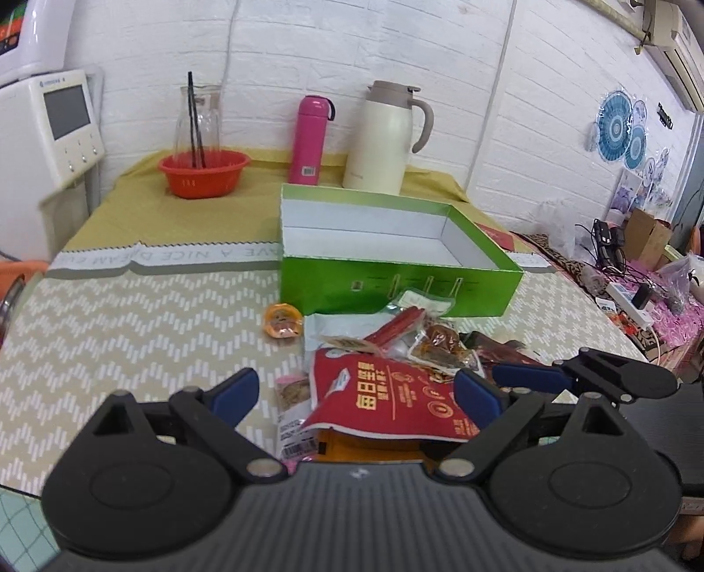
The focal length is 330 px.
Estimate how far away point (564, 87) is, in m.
0.745
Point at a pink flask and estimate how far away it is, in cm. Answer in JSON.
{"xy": [316, 110], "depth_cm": 57.9}
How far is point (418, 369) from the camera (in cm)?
22.3
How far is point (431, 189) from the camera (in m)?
0.811
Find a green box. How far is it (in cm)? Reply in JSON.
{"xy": [355, 249], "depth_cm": 46.5}
